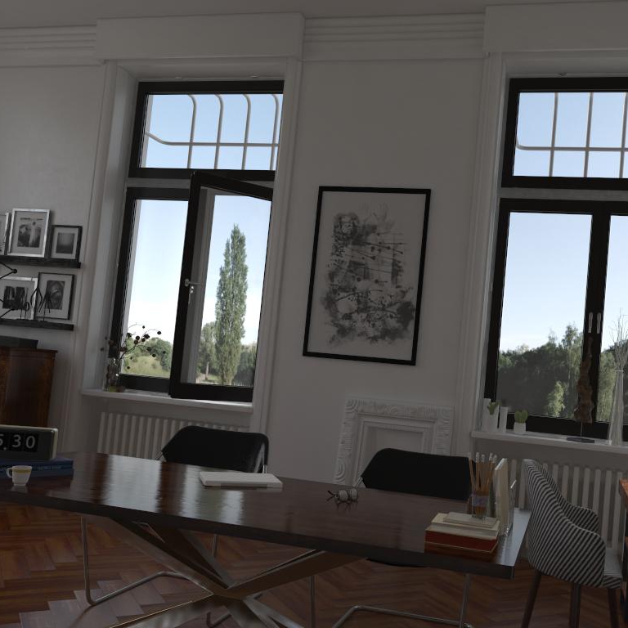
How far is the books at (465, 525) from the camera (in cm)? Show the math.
Opposite edges: (431, 521), (498, 531)
Actual span ≈ 22.2 cm
Apparent span = √((498 − 431)² + (531 − 521)²) = 68 px
Focal length ≈ 720 px
Distance = focal length × actual span / apparent span = 720 × 22.2 / 68 = 235.1 cm
